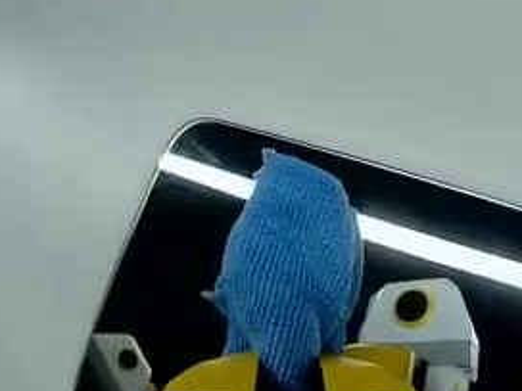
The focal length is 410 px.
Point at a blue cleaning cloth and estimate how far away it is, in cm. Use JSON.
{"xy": [286, 292], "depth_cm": 10.5}
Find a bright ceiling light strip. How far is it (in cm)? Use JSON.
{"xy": [384, 234], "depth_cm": 13.2}
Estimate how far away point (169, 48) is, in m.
0.204
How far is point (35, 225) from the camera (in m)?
0.198
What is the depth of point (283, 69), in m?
0.175
